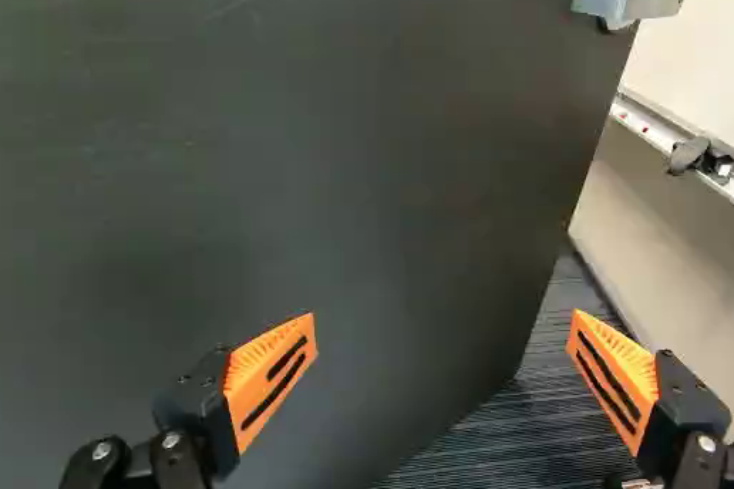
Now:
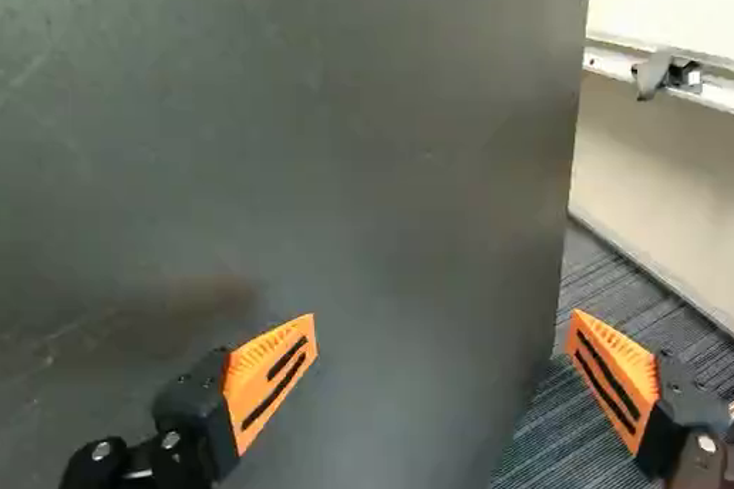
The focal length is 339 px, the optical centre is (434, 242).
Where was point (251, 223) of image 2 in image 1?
[317, 112]
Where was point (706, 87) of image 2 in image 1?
[732, 181]
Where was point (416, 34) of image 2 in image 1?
[457, 43]
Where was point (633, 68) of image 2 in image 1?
[674, 145]
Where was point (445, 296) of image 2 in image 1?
[426, 241]
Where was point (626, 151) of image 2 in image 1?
[655, 222]
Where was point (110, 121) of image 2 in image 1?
[275, 28]
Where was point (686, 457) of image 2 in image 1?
on the gripper
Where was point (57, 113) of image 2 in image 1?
[256, 15]
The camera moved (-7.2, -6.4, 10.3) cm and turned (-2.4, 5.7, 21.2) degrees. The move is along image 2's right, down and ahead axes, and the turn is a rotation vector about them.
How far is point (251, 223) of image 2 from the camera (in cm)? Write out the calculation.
Match in image 1: (317, 112)
Lens distortion: small
Without the rotation = (317, 112) rotated by (2.4, -5.7, -21.2) degrees = (231, 150)
Disparity in y = 150 - 223 = -73 px
Pixels from centre = 150 - 242 = -92 px
Depth = (focal length × move down - pixels from centre × move ahead) / disparity = (339 × (-6.4) - (-92) × 10.3) / (-73) = (-2169.6 - (-947.6)) / (-73) = -1222 / (-73) = 16.7 cm
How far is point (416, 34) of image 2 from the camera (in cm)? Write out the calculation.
Match in image 1: (457, 43)
Lens distortion: small
Without the rotation = (457, 43) rotated by (2.4, -5.7, -21.2) degrees = (345, 33)
Disparity in x = 345 - 416 = -71 px
Pixels from centre = 345 - 434 = -89 px
Depth = (focal length × move right - pixels from centre × move ahead) / disparity = (339 × (-7.2) - (-89) × 10.3) / (-71) = (-2440.8 - (-916.7)) / (-71) = -1524.1 / (-71) = 21.5 cm
